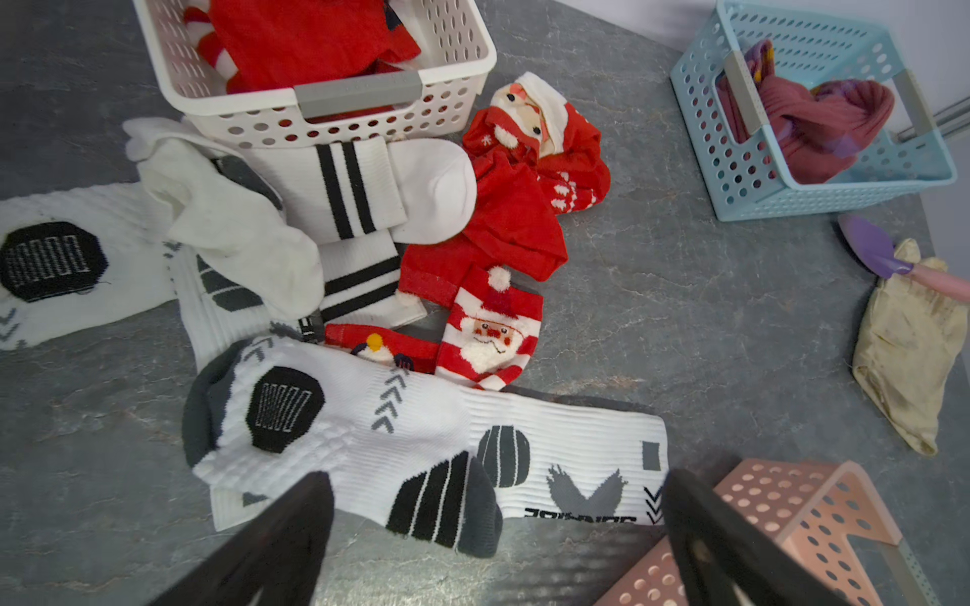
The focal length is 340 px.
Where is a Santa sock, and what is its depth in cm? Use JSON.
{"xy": [490, 339], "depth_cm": 27.1}
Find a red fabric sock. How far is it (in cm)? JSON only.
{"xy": [375, 344], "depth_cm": 24.4}
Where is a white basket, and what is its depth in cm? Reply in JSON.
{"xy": [432, 91], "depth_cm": 25.6}
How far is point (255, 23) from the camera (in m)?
0.225
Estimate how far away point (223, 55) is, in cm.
25.8
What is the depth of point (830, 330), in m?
0.399
